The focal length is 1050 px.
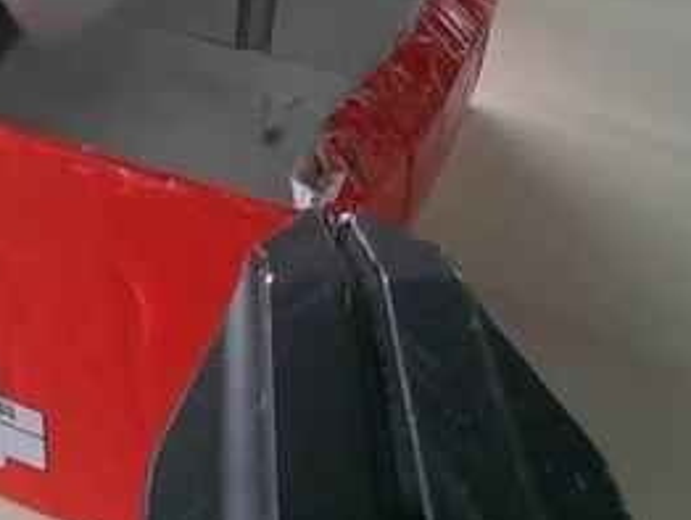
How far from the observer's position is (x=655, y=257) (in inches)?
11.37

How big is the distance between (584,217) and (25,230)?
183 millimetres

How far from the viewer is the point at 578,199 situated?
0.305 metres

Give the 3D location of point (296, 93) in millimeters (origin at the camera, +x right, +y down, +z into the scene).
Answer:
(-16, -51, 321)

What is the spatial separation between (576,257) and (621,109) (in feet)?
0.283

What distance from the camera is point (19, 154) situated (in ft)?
0.482

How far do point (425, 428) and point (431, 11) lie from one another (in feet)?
0.490

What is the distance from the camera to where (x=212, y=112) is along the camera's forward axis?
30.6 cm

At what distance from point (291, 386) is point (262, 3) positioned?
0.277 meters

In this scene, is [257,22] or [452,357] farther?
[257,22]

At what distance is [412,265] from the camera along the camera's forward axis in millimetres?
79

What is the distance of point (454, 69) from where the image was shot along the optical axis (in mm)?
196

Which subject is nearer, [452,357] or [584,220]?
[452,357]

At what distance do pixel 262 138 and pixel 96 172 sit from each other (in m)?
0.157

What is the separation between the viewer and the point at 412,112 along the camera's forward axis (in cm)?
17.4

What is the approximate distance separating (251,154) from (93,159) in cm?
14.8

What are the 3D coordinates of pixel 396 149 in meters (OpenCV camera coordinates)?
(0.008, -0.017, 0.164)

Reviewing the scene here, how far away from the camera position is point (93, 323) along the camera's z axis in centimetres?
16.1

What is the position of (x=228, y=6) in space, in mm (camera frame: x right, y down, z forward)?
(-38, -81, 330)

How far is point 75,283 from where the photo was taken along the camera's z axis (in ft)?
0.518
